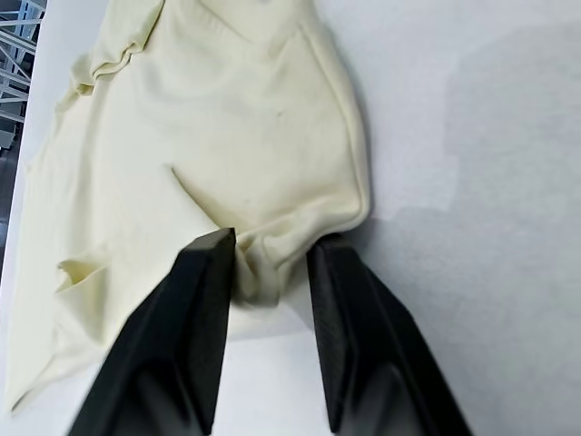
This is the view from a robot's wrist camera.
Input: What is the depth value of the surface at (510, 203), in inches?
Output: It's 2.8 in away.
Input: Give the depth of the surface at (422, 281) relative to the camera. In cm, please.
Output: Roughly 7.9 cm.
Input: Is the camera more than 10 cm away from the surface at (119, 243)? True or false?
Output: true
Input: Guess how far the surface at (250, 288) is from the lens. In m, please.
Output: It's roughly 0.083 m from the lens.
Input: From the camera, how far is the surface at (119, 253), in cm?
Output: The surface at (119, 253) sits about 19.0 cm away.
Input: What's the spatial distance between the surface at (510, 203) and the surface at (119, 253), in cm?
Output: They're about 21.3 cm apart.
